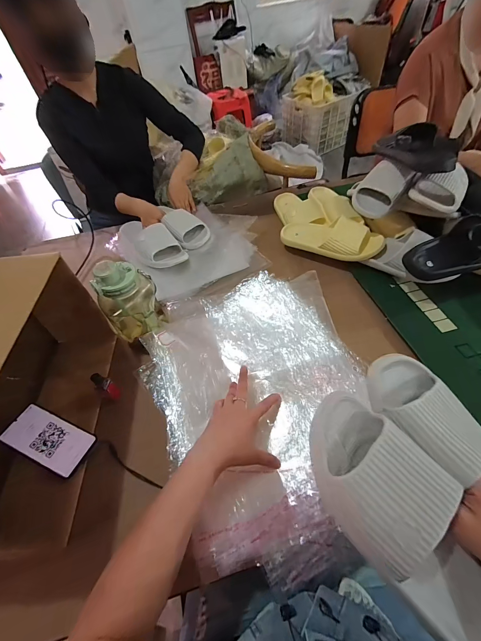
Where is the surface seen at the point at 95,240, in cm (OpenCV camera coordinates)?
(-45.9, -25.4, 85.9)

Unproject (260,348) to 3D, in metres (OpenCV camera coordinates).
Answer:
(0.042, 0.057, 0.555)

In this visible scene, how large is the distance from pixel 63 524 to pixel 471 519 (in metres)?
0.54

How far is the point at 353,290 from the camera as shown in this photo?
0.68m

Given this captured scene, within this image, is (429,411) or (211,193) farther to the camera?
(211,193)

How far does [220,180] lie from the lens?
93.4 cm

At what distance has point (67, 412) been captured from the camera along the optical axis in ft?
1.70

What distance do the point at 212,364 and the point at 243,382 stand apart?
0.09m

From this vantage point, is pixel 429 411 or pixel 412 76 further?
pixel 412 76

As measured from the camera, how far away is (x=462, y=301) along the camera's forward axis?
26.74 inches

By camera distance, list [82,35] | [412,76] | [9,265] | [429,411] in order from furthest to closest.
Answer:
1. [412,76]
2. [82,35]
3. [9,265]
4. [429,411]

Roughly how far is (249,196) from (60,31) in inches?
26.91

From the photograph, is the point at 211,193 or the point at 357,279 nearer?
the point at 357,279

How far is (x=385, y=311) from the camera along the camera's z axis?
629mm

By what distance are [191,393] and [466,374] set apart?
52.1cm

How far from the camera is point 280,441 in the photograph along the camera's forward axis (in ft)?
1.49

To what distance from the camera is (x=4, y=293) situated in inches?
18.19

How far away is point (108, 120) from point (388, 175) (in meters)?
0.90

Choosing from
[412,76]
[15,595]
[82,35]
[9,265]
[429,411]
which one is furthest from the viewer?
[412,76]

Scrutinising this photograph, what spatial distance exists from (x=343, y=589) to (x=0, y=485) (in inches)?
22.71

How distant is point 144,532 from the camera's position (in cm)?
31.0

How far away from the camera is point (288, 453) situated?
0.44 meters

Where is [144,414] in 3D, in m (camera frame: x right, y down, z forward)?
(-0.192, 0.188, 0.542)
